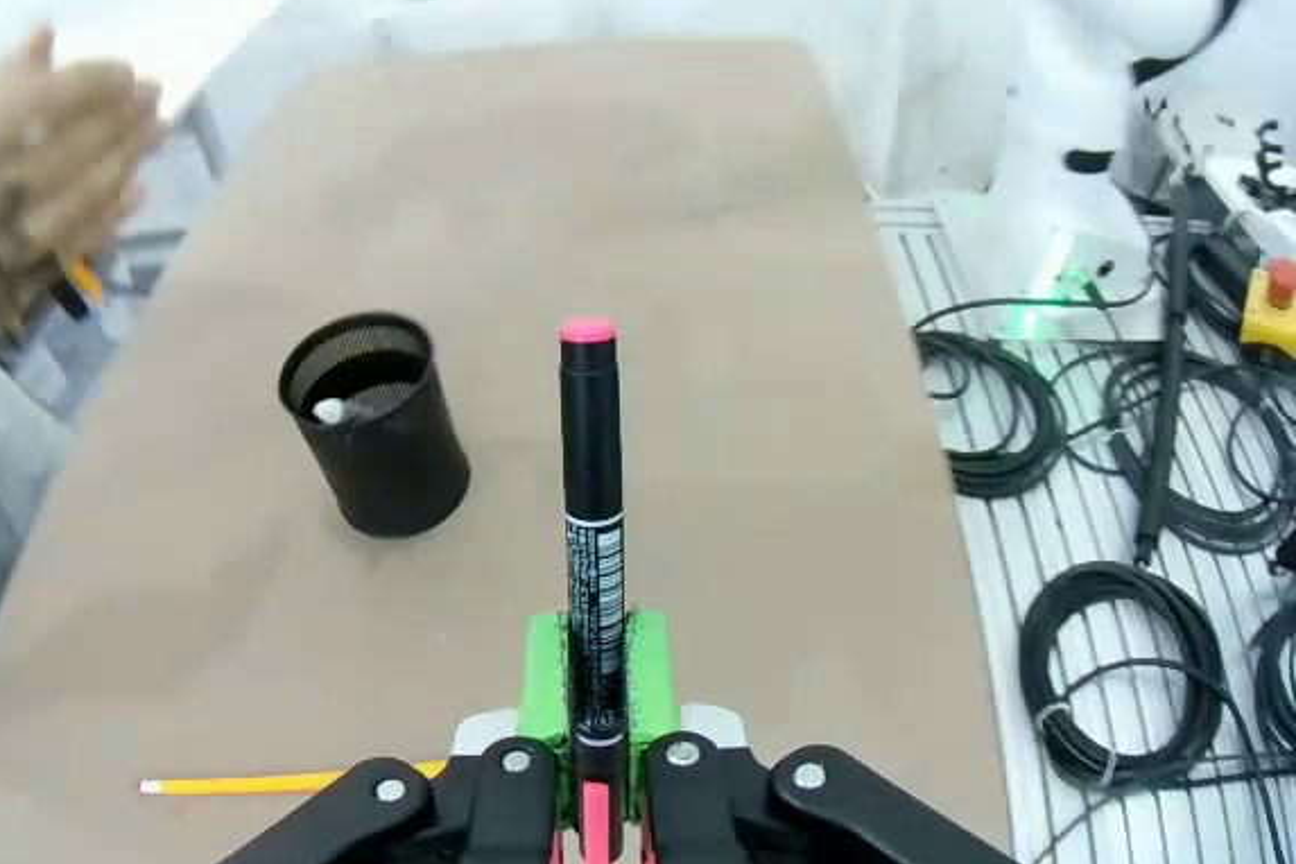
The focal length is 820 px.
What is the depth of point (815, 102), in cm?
71.4
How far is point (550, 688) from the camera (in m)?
0.125
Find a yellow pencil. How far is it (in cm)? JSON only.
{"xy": [243, 790], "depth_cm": 36.0}
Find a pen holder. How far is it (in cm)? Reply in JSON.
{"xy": [383, 444], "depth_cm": 39.1}
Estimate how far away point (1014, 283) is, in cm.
69.1
